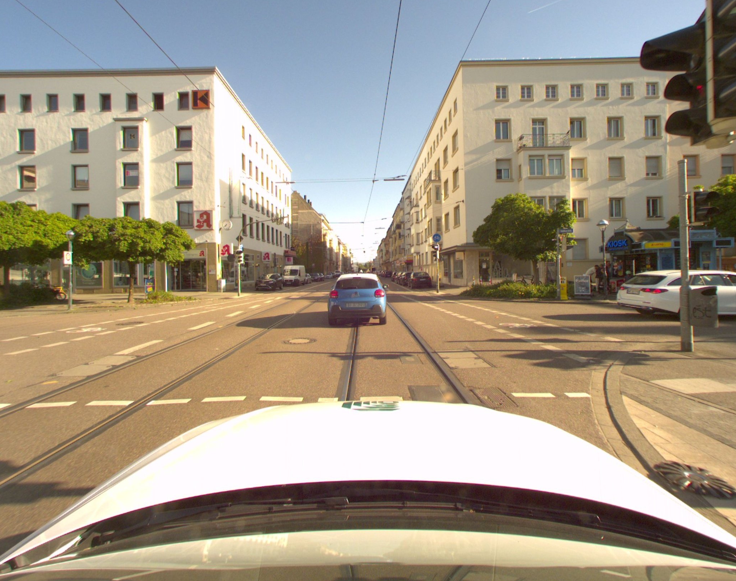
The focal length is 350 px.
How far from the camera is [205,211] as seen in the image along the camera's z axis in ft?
88.5

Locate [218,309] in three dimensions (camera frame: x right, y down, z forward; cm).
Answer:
(-675, 81, 1580)

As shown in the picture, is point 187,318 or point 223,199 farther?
point 223,199

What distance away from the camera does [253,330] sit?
966 cm

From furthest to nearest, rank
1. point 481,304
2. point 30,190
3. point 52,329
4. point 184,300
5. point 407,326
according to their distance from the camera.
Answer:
point 30,190, point 184,300, point 481,304, point 52,329, point 407,326

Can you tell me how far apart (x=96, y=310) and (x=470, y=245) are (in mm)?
23490

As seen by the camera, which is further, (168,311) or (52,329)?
(168,311)

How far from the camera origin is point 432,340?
7700mm

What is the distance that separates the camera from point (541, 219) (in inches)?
680

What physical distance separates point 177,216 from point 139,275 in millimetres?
5548

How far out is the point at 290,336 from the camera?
8.52 metres

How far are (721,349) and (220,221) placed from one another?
29625 mm

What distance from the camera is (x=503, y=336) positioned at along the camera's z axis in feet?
26.1

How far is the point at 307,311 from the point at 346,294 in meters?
5.27

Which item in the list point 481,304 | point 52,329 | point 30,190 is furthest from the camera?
point 30,190

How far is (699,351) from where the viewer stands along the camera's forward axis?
6.41 metres

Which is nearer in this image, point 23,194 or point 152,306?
point 152,306

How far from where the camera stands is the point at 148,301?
19178 mm

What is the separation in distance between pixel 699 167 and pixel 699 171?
0.35 meters

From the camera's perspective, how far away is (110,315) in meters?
15.1

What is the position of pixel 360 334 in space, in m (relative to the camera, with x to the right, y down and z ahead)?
(-0.19, 1.07, 8.92)

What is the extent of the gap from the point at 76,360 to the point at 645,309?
564 inches

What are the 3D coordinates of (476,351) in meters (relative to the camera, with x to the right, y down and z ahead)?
(2.03, 1.12, 6.61)
